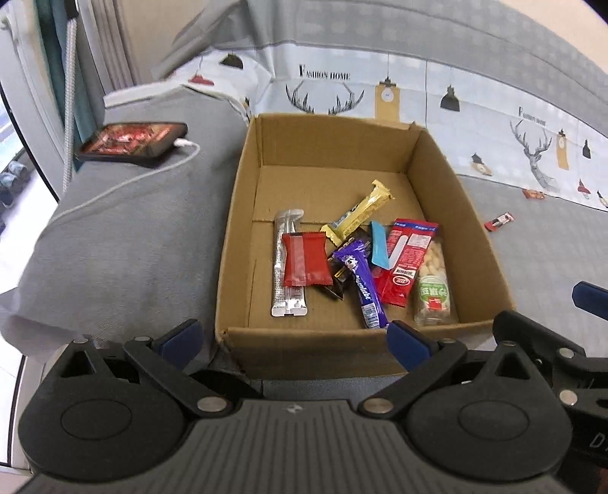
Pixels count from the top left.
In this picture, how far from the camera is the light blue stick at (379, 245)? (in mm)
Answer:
348mm.
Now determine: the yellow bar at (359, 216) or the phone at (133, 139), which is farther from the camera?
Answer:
The yellow bar.
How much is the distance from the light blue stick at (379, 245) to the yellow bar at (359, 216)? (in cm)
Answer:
5.5cm.
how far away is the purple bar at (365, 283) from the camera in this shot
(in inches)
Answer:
12.0in.
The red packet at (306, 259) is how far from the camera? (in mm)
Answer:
339mm.
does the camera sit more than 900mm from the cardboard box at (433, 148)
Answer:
No.
